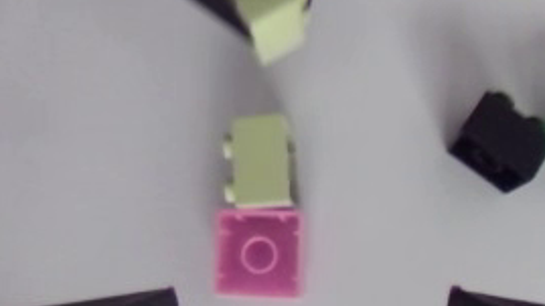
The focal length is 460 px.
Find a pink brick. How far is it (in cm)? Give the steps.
Location: (258, 268)
Edges: (217, 253), (298, 253)
Size in the image = 298 − 217 = 81 px
Actual size ≈ 3.0 cm
Distance = focal length × actual size / size in the image = 460 × 3.0 / 81 = 17.0 cm
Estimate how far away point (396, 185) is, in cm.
18.5
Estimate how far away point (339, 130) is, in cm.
19.1
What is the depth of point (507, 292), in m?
0.17
